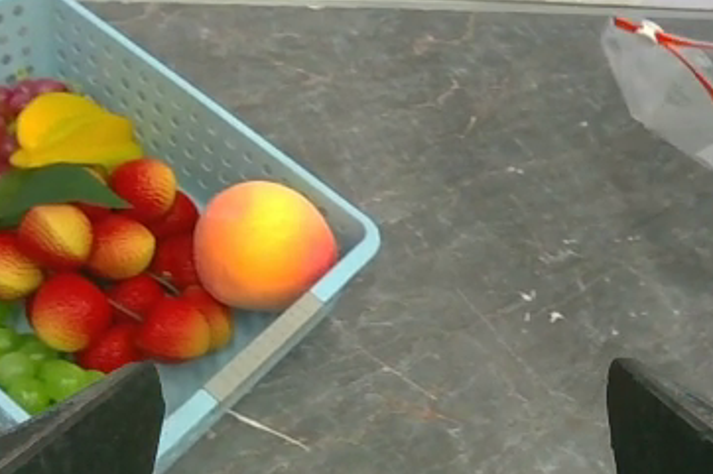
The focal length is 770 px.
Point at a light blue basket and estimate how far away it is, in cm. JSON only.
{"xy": [14, 30], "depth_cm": 49.4}
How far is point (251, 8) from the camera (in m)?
0.664
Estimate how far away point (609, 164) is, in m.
0.668
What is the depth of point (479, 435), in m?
0.476
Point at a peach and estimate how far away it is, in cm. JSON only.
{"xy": [264, 242], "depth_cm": 41.1}
